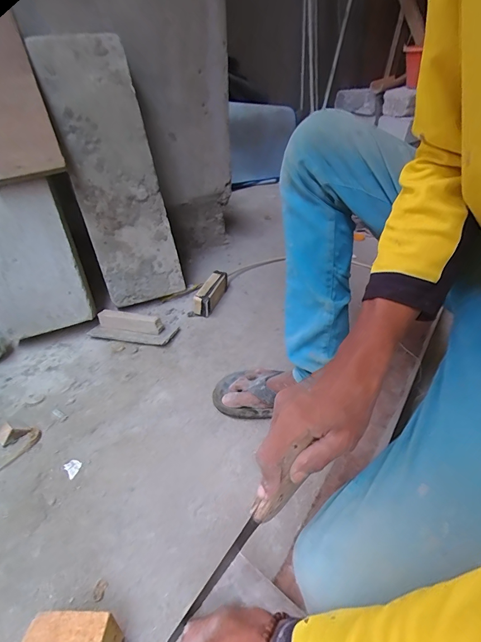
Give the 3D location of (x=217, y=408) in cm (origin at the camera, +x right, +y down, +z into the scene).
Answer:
(-4.3, 16.3, 62.7)

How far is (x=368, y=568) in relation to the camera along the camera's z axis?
260 millimetres

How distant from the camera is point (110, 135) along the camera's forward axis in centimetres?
82.0

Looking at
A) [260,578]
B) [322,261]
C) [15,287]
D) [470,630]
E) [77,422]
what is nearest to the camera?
[470,630]

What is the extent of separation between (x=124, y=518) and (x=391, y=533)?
1.250ft

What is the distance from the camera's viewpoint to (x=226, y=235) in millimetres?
1221

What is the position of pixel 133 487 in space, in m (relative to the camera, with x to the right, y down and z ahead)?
(-0.166, 0.258, 0.524)

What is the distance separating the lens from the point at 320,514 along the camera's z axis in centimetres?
31.0

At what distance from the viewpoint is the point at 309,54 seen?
84.97 inches

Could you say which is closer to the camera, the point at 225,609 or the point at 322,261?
the point at 225,609

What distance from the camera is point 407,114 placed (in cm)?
167.0

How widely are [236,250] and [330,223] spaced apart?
721 mm

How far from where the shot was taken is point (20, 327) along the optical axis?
766 millimetres

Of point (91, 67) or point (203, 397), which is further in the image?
point (91, 67)

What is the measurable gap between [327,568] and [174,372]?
49.7cm

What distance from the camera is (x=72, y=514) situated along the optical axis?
1.614ft

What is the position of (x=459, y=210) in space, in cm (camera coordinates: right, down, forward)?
(20.7, -10.4, 31.9)

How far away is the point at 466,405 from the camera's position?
305mm

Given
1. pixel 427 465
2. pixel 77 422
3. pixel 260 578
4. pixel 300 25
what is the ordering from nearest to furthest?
pixel 427 465
pixel 260 578
pixel 77 422
pixel 300 25

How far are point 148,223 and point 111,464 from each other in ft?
1.875

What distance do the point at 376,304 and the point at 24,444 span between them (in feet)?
2.008

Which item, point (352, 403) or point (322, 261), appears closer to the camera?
point (352, 403)

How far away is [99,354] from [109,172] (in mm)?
447
